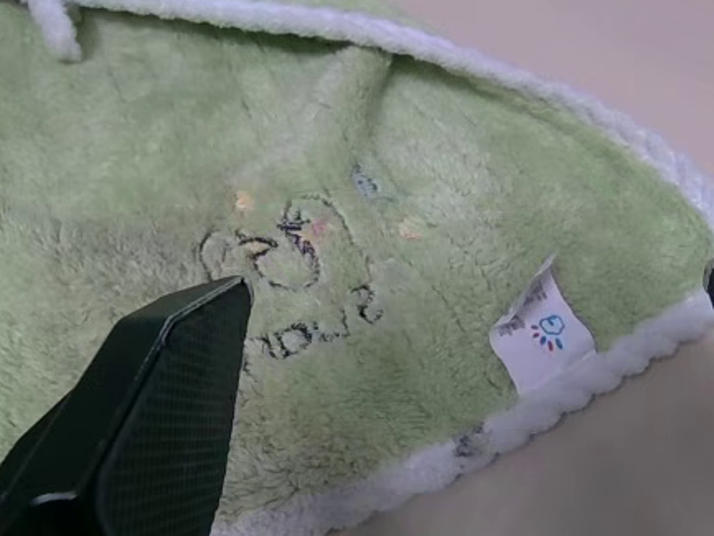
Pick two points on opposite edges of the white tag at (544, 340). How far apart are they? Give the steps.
True size ≈ 2.1 cm
Edges: (519, 297), (562, 371)
Size in pixels = √((562 − 519)² + (371 − 297)²) = 86 px
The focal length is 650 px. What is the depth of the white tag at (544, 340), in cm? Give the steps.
Distance = focal length × true size / size in pixels = 650 × 2.1 / 86 = 15.9 cm
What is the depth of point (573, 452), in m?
0.136
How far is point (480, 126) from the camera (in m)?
0.201
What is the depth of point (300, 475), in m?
0.129
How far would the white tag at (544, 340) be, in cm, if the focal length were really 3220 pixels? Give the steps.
Distance = focal length × true size / size in pixels = 3220 × 2.1 / 86 = 78.6 cm
